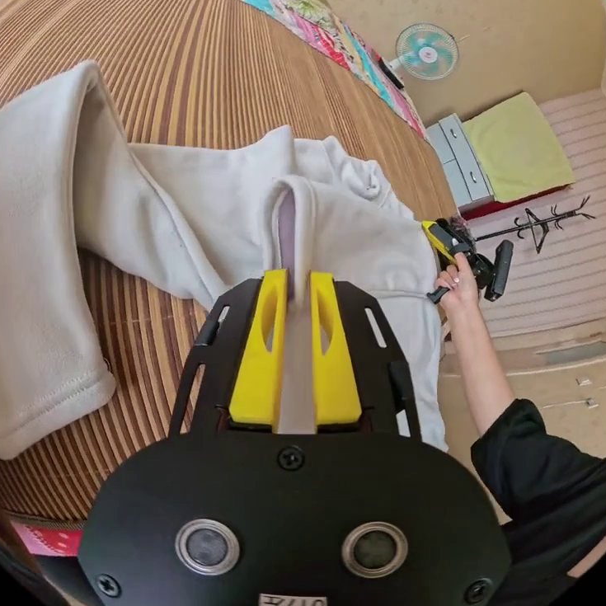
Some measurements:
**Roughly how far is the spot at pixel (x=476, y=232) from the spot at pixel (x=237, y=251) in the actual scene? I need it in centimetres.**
I get 268.6 centimetres.

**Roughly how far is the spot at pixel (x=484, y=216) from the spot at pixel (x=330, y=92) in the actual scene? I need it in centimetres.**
I get 237.6 centimetres.

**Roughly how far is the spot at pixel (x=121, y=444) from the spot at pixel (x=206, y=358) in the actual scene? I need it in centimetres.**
I get 14.3 centimetres.

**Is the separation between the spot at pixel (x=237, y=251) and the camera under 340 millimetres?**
Yes

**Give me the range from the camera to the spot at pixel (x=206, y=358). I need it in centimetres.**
It's roughly 7.8 centimetres from the lens.

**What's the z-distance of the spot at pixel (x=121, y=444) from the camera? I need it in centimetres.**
About 12.5 centimetres from the camera.

